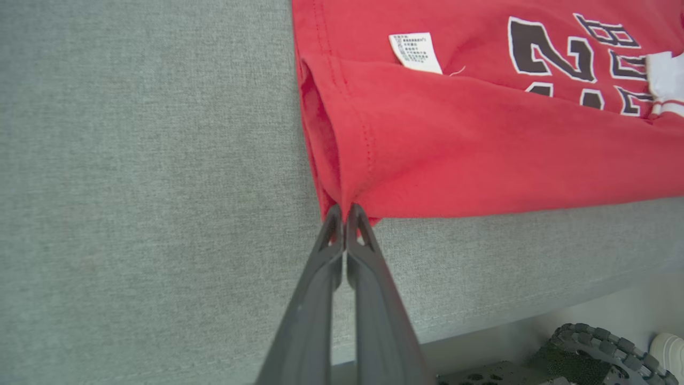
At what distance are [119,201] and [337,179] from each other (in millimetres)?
100

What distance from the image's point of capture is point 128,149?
0.12 meters

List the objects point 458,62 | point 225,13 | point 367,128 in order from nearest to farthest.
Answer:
point 367,128, point 225,13, point 458,62

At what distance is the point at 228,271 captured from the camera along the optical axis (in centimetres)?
12.3

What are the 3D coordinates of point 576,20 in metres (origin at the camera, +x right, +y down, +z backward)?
(0.182, -0.126, -0.188)

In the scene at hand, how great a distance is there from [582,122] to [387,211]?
0.14 meters

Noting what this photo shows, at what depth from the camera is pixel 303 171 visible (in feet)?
0.44

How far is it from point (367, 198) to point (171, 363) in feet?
0.39

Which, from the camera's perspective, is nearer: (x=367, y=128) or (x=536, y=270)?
(x=367, y=128)

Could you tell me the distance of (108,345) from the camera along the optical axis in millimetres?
110

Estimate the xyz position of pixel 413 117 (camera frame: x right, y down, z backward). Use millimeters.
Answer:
(37, -33, -128)

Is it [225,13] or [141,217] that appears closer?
[141,217]

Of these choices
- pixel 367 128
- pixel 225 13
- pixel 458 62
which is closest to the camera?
pixel 367 128

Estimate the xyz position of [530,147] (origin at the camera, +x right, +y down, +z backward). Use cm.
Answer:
(11.6, -2.2, -15.5)

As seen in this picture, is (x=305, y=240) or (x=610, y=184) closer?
(x=305, y=240)

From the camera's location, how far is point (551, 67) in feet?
0.56

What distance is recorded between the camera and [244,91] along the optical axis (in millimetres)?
133

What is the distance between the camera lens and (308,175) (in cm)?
13.4

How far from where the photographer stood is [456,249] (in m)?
0.15

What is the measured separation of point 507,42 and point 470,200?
0.11 meters

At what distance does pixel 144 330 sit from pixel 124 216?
5.2 centimetres

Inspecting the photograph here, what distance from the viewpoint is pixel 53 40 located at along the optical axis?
4.75 inches

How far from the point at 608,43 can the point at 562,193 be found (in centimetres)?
13.8
